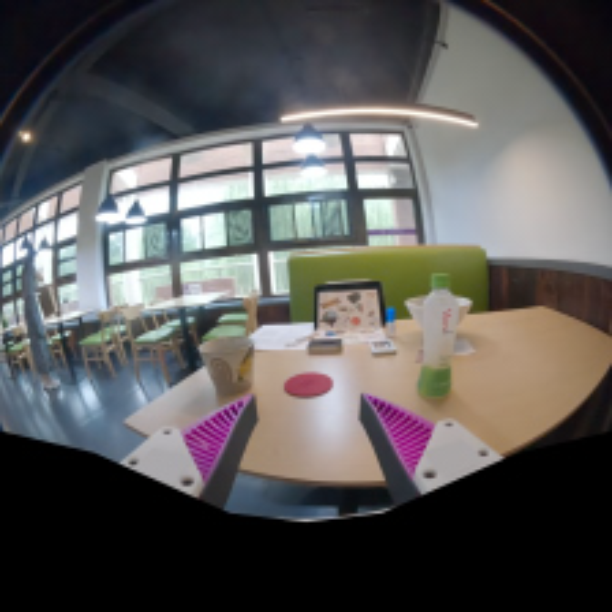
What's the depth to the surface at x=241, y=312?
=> About 3.07 meters from the camera.
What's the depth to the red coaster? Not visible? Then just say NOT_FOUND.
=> Looks like 0.42 meters.
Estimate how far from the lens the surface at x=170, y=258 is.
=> It's roughly 3.10 meters from the lens.
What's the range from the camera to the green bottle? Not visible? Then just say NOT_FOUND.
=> The green bottle sits about 0.30 meters away.
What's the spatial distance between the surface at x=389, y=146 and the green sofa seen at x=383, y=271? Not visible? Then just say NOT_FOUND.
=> About 2.84 meters.
